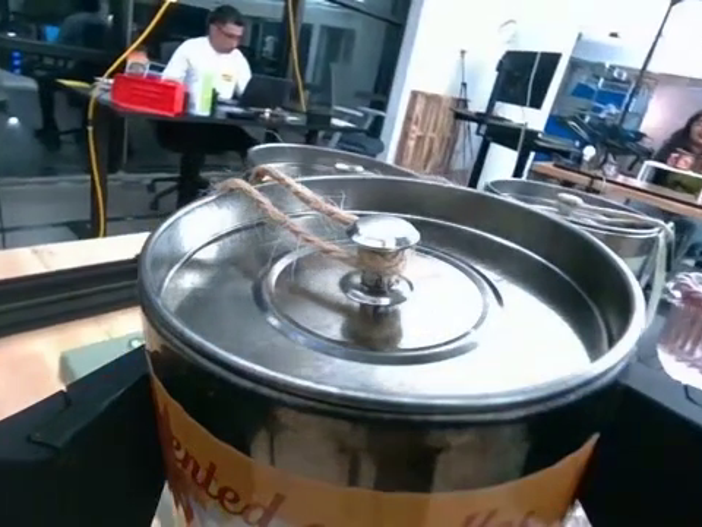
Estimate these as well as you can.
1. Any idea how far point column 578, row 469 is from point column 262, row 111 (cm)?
Roughly 267.8 cm.
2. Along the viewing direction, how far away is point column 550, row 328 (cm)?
That's 8.9 cm.
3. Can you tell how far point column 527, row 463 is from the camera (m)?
About 0.063 m.
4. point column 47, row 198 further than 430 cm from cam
no
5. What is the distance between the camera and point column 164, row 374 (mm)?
Point column 164, row 374 sits about 68 mm away.
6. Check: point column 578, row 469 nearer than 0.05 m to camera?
no
